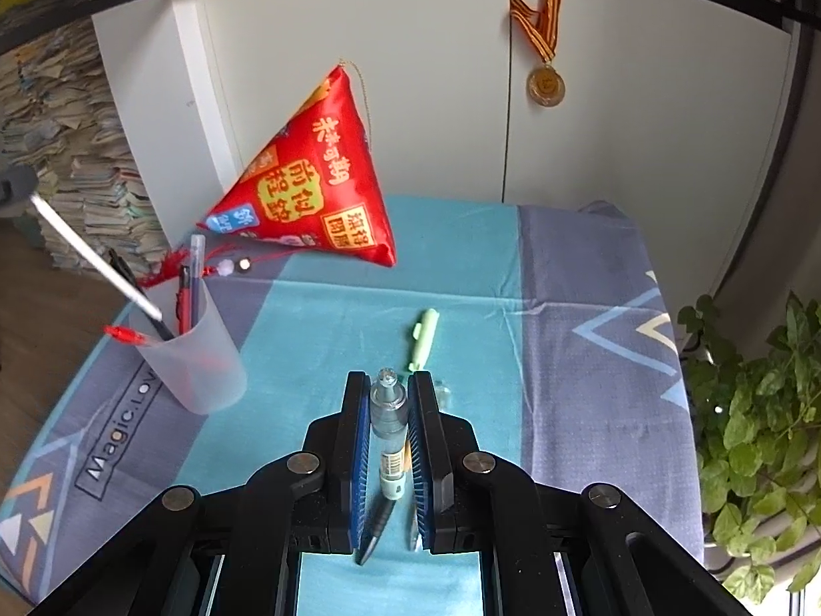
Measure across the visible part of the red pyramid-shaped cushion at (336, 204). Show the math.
Real size ≈ 18.0 cm
Edges: (267, 143), (397, 258)
Size in pixels = √((397 − 267)² + (258 − 143)²) = 174 px
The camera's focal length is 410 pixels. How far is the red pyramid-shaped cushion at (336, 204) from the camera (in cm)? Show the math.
Depth = focal length × real size / size in pixels = 410 × 18.0 / 174 = 42.4 cm
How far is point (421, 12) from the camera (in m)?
0.534
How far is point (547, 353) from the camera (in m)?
0.333
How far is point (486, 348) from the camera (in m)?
0.344
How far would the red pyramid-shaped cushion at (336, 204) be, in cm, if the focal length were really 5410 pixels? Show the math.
Depth = focal length × real size / size in pixels = 5410 × 18.0 / 174 = 559.7 cm
